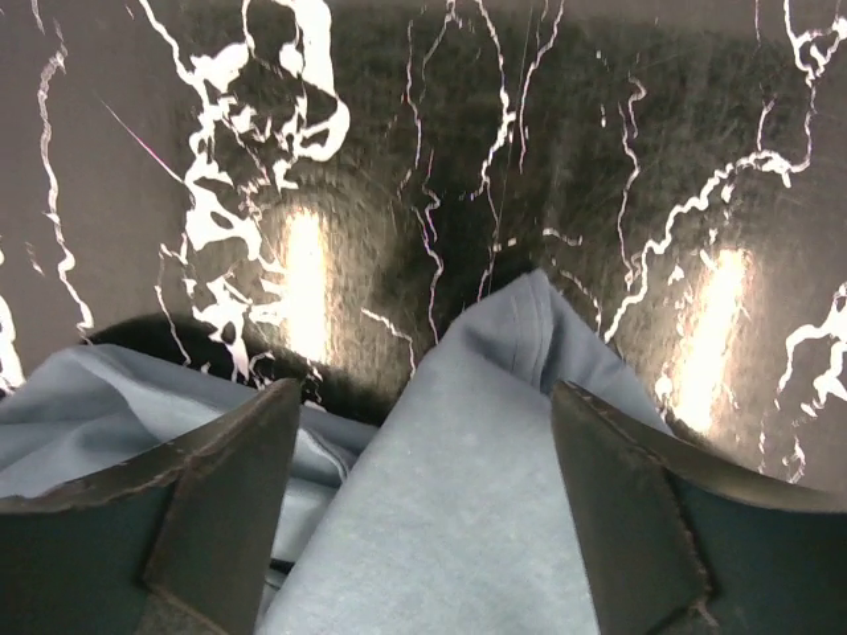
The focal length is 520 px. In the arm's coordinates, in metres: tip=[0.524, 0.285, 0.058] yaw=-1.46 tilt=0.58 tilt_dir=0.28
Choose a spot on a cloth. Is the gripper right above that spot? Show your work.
Cloth: at (445, 535)
Spot straight below the gripper: (429, 368)
Offset right in the image: about 0.005 m
Offset up in the image: about -0.060 m
Image right, in the arm's axes = (cos(yaw), sin(yaw)) = (cos(-1.46), sin(-1.46)) = (0.111, -0.994)
Image up, in the arm's axes = (-sin(yaw), cos(yaw)) = (0.994, 0.111)
Move = offset right * image right + offset up * image up = 0.005 * (0.111, -0.994) + (-0.060) * (0.994, 0.111) = (-0.059, -0.012) m
Goal = tip + move = (0.524, 0.285) + (-0.059, -0.012) = (0.465, 0.273) m
Distance to move = sqrt((-0.059)^2 + (-0.012)^2) = 0.060 m
Lined up (within 0.02 m)? 0.060 >= 0.02, so no
